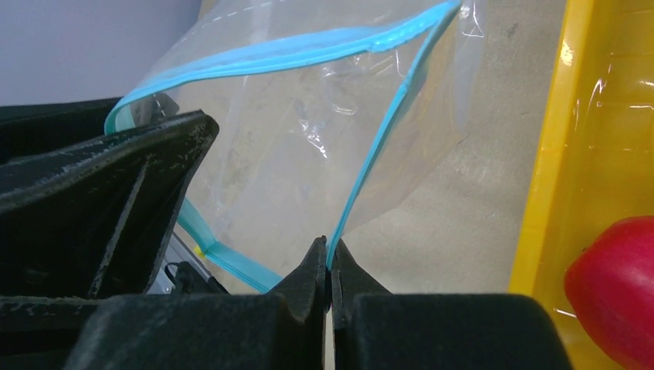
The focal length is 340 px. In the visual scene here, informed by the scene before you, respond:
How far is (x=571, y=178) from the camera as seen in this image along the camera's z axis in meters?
0.20

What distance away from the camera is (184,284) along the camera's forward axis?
1.597 feet

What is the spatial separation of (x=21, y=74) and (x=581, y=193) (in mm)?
626

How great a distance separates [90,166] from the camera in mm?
100

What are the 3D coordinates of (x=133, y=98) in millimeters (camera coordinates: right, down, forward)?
(-79, -36, 130)

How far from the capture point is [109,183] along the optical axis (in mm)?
108

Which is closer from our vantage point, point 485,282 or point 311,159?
point 485,282

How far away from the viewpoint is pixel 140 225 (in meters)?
0.13

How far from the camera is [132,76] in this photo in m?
0.52

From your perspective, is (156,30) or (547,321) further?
(156,30)

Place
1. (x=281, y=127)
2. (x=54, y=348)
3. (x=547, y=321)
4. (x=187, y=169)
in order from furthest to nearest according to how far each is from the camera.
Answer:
(x=281, y=127) > (x=187, y=169) > (x=54, y=348) > (x=547, y=321)

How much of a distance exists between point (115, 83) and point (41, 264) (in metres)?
0.51

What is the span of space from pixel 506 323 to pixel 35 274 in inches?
4.98

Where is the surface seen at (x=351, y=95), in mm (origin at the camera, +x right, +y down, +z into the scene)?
(18, -92, 330)

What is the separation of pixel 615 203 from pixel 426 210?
122mm

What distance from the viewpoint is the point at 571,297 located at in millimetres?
172

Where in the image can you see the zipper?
(385,131)

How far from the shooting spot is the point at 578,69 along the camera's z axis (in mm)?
167
